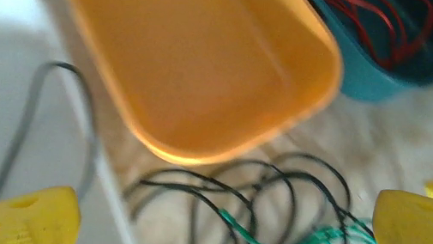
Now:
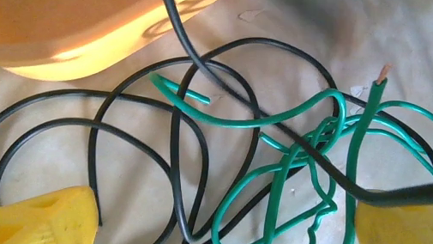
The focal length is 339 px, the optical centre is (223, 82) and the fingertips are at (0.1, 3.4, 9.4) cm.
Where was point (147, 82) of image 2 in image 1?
[230, 176]
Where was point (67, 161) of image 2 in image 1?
[178, 216]
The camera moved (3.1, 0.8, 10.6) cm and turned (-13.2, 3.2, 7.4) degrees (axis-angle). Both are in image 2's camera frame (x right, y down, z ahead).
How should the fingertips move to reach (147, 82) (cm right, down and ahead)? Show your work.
Match in image 1: (230, 176)
Lens distortion: small
Without the rotation = (230, 176) rotated by (13.2, -3.2, -7.4) degrees = (218, 95)
Disparity in x = 218 − 147 = 71 px
Pixels from centre = 218 − 223 = -5 px
Depth = (focal length × move right − pixels from centre × move ahead) / disparity = (339 × 3.1 − (-5) × 10.6) / 71 = (1050.9 − (-53)) / 71 = 1103.9 / 71 = 15.5 cm
Right of the camera = (x − centre x) × depth / focal length = (147 − 223) × 15.5 / 339 = -3.5 cm
Down from the camera = (y − centre y) × depth / focal length = (82 − 82) × 15.5 / 339 = 0.0 cm
Offset = (right, down, depth) − fingertips = (-3.5, 0.0, 15.5) − (0.1, 3.4, 9.4) = (-3.6, -3.4, 6.1) cm
Between the fingers? no
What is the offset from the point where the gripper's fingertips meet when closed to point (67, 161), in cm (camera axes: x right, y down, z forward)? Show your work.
Match in image 1: (178, 216)
Lens distortion: small
Without the rotation = (178, 216) rotated by (13.2, -3.2, -7.4) degrees = (174, 138)
Disparity in x = 174 − 67 = 107 px
Pixels from centre = 174 − 223 = -49 px
Depth = (focal length × move right − pixels from centre × move ahead) / disparity = (339 × 3.1 − (-49) × 10.6) / 107 = (1050.9 − (-519.4)) / 107 = 1570.3 / 107 = 14.7 cm
Right of the camera = (x − centre x) × depth / focal length = (67 − 223) × 14.7 / 339 = -6.8 cm
Down from the camera = (y − centre y) × depth / focal length = (161 − 82) × 14.7 / 339 = 3.4 cm
Offset = (right, down, depth) − fingertips = (-6.8, 3.4, 14.7) − (0.1, 3.4, 9.4) = (-6.9, 0.0, 5.3) cm
Between the fingers? no
